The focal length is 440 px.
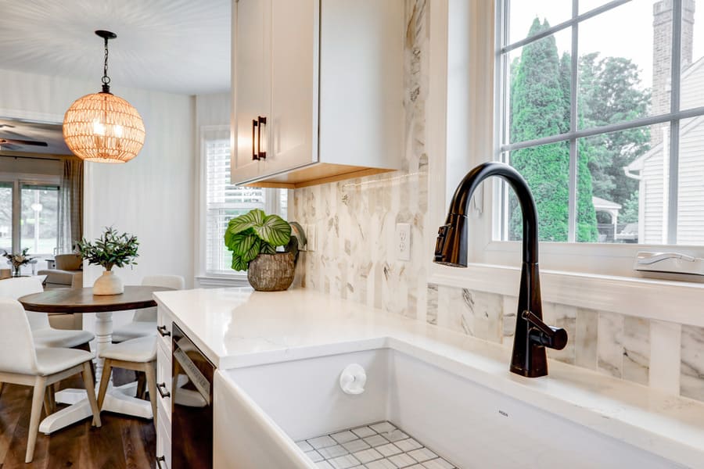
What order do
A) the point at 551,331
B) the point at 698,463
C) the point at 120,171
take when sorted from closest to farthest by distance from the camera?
the point at 698,463 → the point at 551,331 → the point at 120,171

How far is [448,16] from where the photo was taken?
125 cm

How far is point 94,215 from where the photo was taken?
13.4ft

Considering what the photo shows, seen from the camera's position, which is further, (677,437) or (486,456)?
(486,456)

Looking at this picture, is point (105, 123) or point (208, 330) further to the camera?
point (105, 123)

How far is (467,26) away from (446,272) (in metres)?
0.72

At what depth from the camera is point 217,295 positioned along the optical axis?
1.84 metres

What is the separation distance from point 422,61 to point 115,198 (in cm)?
375

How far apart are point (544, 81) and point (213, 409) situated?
116 centimetres

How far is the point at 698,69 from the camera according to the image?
0.83 meters

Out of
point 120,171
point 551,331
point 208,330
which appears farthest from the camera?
point 120,171

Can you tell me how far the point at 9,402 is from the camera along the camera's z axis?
9.41ft

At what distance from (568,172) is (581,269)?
0.25 metres

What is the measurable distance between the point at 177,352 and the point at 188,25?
2.34m

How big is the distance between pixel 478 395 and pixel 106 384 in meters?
2.56

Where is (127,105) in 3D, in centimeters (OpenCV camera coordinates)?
(-152, -88, 299)

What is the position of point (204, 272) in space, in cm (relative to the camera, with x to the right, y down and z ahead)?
(-148, 38, 443)

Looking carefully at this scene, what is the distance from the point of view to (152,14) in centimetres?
273

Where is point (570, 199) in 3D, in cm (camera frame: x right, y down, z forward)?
(52, -8, 106)

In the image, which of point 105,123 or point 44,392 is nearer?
point 44,392

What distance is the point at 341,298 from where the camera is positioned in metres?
1.79

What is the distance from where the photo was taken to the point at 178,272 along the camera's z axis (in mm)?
4445

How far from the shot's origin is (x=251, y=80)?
1810 millimetres
